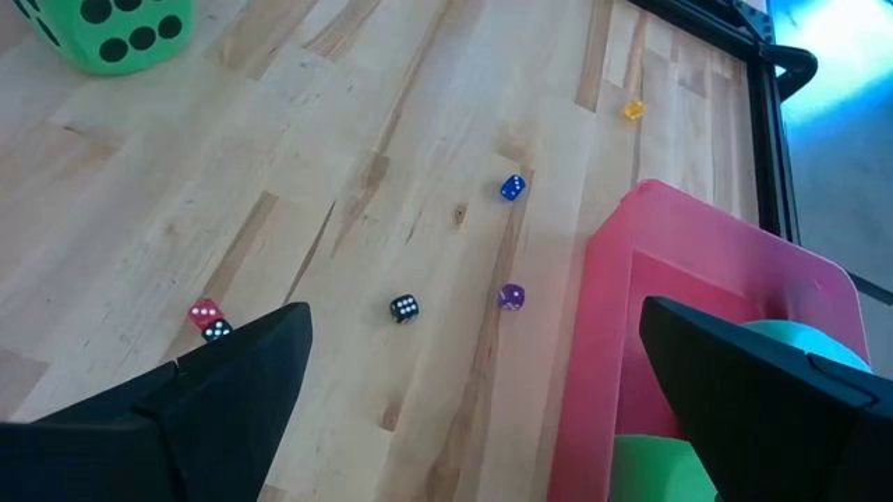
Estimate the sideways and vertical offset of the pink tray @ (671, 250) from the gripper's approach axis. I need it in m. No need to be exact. Right 0.17 metres, then down 0.07 metres
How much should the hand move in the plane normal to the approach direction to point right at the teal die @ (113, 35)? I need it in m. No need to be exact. Left 0.21 metres, then up 0.08 metres
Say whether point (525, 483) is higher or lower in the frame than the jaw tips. Lower
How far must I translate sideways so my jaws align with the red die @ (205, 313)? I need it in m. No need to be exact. Left 0.14 metres
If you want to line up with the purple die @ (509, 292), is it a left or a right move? Right
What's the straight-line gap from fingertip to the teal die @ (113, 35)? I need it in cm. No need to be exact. Around 31 centimetres
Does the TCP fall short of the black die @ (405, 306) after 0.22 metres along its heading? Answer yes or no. No
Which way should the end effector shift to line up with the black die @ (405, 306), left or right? Left
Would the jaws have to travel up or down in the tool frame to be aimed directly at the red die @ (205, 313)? Down
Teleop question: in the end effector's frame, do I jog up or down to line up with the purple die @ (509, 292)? Down
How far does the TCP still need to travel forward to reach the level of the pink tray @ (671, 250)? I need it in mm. Around 237 millimetres
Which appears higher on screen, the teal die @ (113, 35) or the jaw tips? The teal die @ (113, 35)
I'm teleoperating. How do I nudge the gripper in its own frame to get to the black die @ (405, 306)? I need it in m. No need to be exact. Left 0.03 metres, then down 0.07 metres, then forward 0.15 metres
